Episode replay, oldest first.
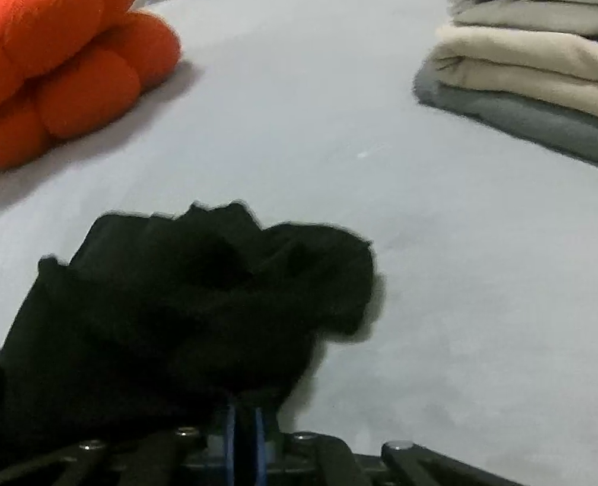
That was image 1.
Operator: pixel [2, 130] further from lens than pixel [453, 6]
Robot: yes
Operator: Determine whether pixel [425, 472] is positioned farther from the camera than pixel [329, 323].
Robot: no
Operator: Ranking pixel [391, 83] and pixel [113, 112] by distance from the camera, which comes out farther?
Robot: Farther: pixel [113, 112]
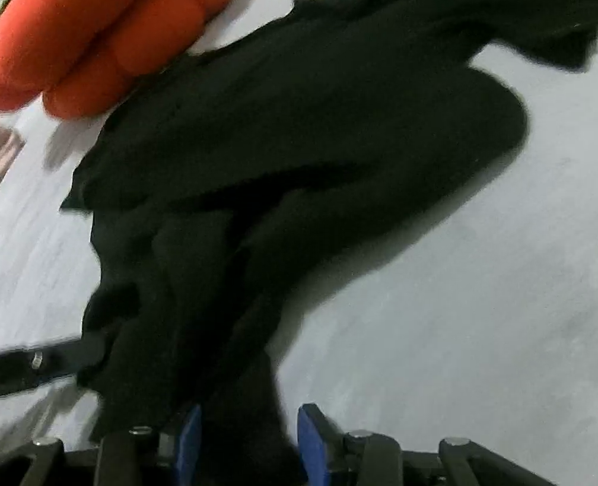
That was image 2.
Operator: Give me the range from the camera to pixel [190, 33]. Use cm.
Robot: Around 51.2 centimetres.
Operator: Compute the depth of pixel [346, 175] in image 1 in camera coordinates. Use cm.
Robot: Approximately 30.1 centimetres.
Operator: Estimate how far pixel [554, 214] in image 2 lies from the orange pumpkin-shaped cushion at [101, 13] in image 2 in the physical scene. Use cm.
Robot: About 50.1 centimetres apart.
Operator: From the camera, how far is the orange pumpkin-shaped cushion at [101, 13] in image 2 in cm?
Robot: Close to 43.4 centimetres.
